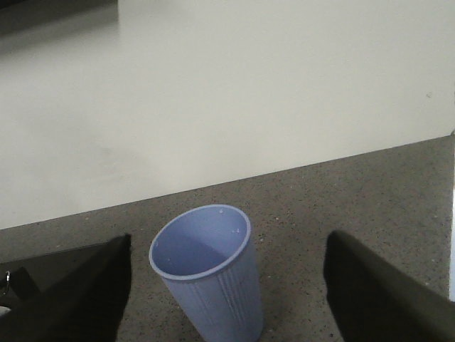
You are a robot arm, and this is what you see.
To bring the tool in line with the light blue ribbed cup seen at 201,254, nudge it left.
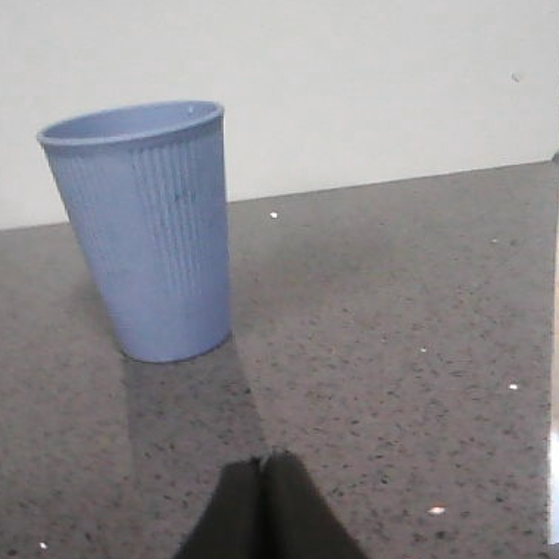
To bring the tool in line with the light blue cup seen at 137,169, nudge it left.
